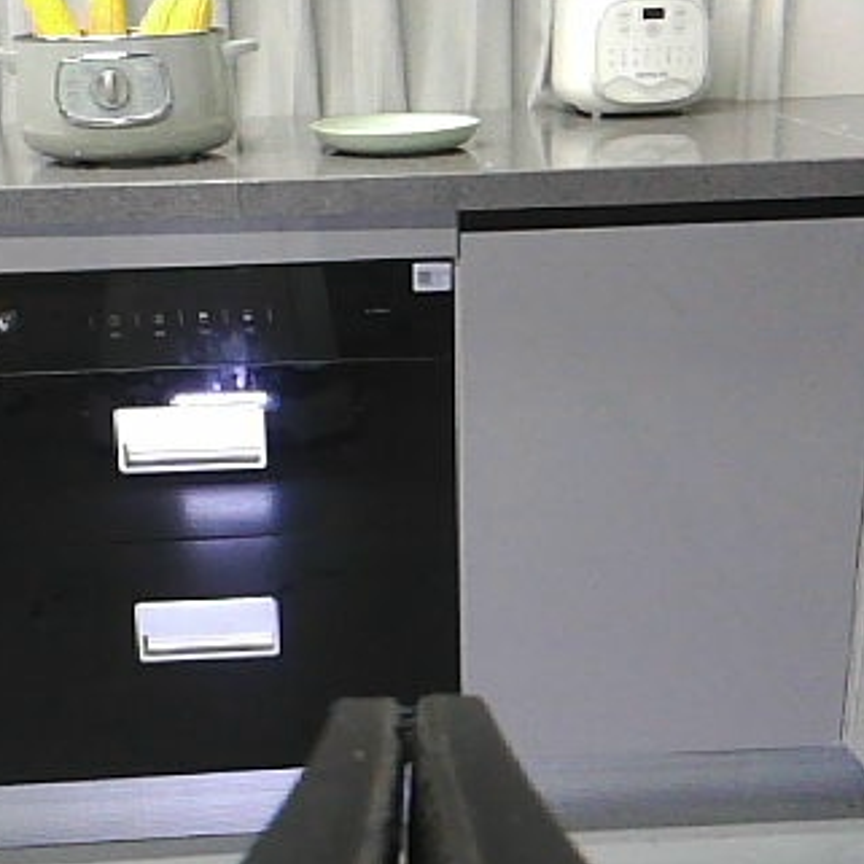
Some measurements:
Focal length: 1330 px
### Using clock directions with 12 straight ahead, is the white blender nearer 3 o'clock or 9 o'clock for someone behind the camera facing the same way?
3 o'clock

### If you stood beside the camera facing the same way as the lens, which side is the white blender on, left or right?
right

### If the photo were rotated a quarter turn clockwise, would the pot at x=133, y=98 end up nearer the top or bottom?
top

